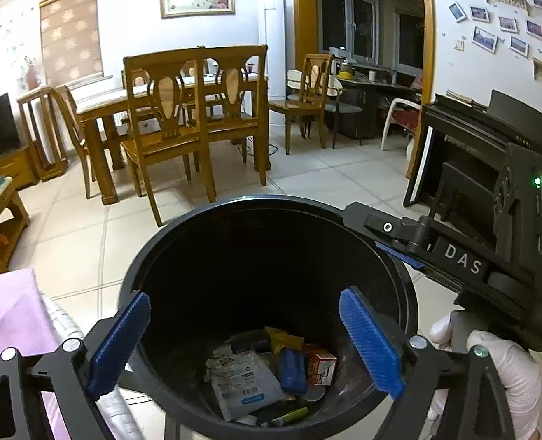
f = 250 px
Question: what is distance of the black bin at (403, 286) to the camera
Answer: The camera is separated from the black bin at (403, 286) by 21.6 cm.

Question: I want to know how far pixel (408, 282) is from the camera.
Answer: From where the picture was taken, pixel (408, 282) is about 21.7 cm away.

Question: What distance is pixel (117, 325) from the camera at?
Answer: Pixel (117, 325) has a depth from the camera of 7.6 cm.

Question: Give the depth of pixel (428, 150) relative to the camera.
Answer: Looking through the camera, pixel (428, 150) is about 147.5 cm away.

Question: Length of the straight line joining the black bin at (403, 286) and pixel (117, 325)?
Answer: The distance from the black bin at (403, 286) to pixel (117, 325) is 23.3 cm.

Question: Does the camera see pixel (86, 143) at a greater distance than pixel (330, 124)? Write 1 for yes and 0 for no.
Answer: 0

